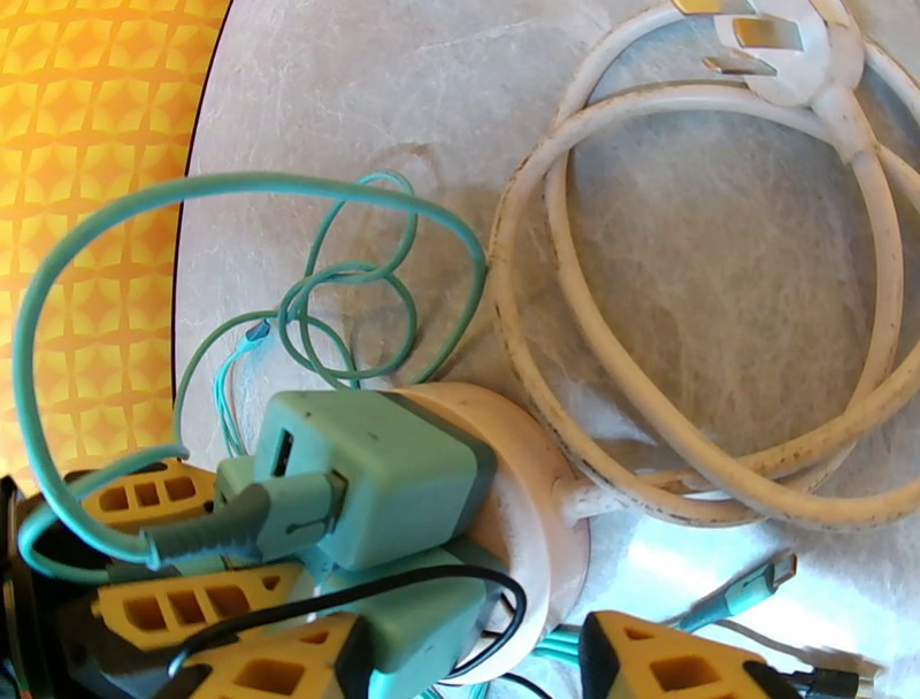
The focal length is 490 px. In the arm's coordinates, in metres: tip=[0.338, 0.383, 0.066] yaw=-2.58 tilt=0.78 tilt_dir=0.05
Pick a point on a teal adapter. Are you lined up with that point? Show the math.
Teal adapter: pixel (426, 627)
Spot straight below the gripper: (570, 560)
Offset right in the image ≈ -0.010 m
Offset up in the image ≈ -0.003 m
Image right, in the arm's axes = (cos(yaw), sin(yaw)) = (cos(-2.58), sin(-2.58)) = (-0.846, -0.533)
Image up, in the arm's axes = (-sin(yaw), cos(yaw)) = (0.533, -0.846)
Move = offset right · image right + offset up · image up = -0.010 · (-0.846, -0.533) + (-0.003) · (0.533, -0.846) = (0.007, 0.008) m
Target = tip + move = (0.338, 0.383) + (0.007, 0.008) = (0.345, 0.391) m
Length of the move = √(0.007² + 0.008²) = 0.011 m
Lined up (within 0.02 m)? 0.011 < 0.02, so yes
